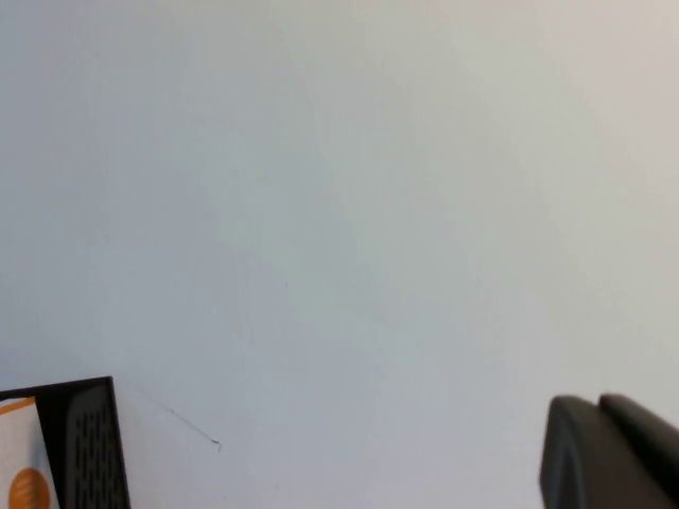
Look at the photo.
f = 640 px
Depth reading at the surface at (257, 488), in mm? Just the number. 598
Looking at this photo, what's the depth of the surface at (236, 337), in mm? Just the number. 587
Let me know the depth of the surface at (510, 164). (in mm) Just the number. 564
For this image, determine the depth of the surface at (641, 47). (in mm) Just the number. 552
